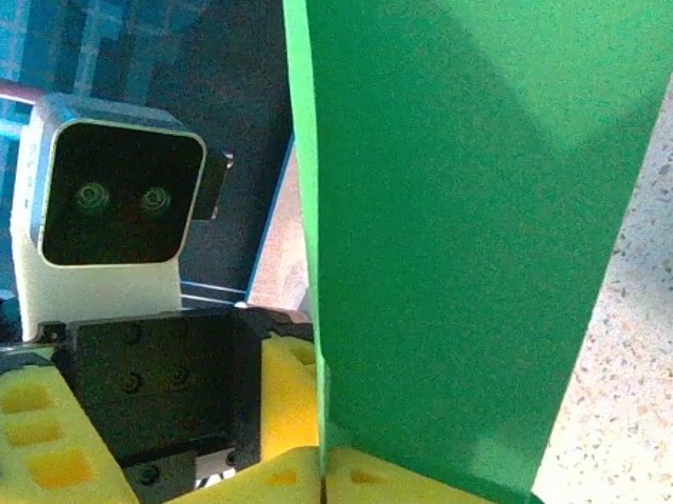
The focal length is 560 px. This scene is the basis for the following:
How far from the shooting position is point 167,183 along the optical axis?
15.9 cm

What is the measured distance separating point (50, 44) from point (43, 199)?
0.522 meters

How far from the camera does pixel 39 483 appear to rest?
3.84 inches

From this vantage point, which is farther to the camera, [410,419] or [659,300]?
[659,300]

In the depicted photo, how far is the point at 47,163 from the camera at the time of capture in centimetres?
13.7

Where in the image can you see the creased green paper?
(456,204)

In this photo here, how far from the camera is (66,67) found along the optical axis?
1.903ft

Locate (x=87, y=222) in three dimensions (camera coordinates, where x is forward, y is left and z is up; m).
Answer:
(0.150, 0.068, 0.008)

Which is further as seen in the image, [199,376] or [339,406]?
[199,376]

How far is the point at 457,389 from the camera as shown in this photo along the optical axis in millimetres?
89

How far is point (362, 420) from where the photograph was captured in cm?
8.8

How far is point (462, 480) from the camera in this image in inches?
3.59

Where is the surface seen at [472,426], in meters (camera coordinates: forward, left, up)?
(0.090, -0.022, -0.028)

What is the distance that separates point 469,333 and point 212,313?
115 millimetres

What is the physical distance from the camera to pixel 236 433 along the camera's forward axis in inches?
7.30

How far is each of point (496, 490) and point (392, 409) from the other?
2.3cm

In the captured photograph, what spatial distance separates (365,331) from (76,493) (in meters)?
0.060

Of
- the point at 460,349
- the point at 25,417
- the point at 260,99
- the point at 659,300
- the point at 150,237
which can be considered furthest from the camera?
the point at 260,99
